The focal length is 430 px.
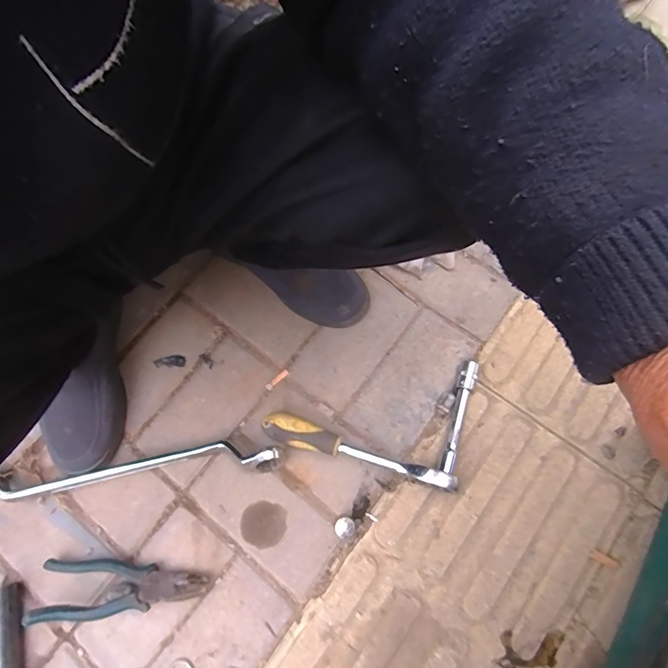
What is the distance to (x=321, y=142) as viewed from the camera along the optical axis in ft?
0.86

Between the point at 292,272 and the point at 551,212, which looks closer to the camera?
the point at 551,212

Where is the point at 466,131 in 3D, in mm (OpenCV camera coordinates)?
(53, -80, 170)

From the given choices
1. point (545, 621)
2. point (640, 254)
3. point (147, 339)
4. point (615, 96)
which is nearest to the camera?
point (640, 254)

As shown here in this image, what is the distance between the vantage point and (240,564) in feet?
1.72

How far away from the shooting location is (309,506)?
0.54 metres

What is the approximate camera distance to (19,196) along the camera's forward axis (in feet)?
0.60

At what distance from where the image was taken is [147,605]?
490mm

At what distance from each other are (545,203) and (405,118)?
0.284ft

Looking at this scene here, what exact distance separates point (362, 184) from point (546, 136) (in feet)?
0.44

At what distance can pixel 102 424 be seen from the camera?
0.54 meters

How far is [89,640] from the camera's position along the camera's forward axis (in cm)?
49.5

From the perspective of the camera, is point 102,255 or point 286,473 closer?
point 102,255

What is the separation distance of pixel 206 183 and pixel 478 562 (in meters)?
0.51

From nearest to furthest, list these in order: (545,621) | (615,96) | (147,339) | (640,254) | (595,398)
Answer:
(640,254), (615,96), (545,621), (595,398), (147,339)

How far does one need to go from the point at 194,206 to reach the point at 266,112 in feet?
0.36

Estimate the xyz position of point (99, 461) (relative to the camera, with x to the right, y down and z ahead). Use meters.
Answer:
(-0.291, 0.159, 0.533)

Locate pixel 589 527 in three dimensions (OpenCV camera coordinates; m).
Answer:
(0.307, 0.232, 0.516)

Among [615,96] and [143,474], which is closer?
[615,96]

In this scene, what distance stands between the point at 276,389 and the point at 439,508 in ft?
0.84

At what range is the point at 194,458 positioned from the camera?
21.64 inches

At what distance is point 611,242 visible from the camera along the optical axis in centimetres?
12.3

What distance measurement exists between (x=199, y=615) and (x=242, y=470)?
169mm
